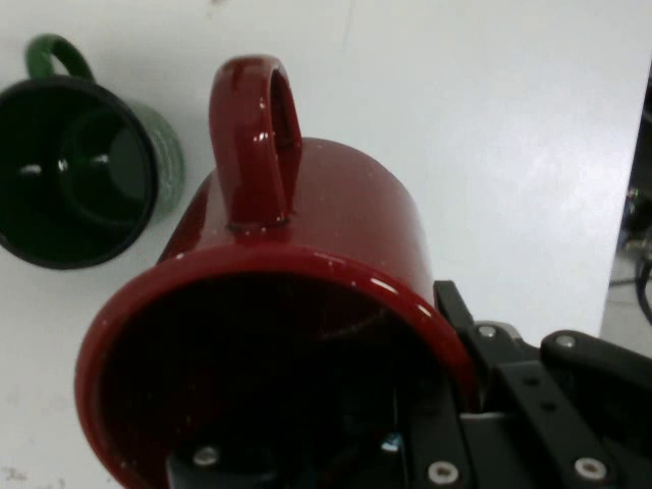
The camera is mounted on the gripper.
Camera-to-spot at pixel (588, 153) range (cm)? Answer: Somewhere near 35.9 centimetres.
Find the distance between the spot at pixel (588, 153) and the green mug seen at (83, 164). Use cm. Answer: They're about 28.9 centimetres apart.
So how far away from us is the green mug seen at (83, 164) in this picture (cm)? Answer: The depth is 35.1 centimetres.
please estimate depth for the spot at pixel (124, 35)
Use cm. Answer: Around 35.7 centimetres.
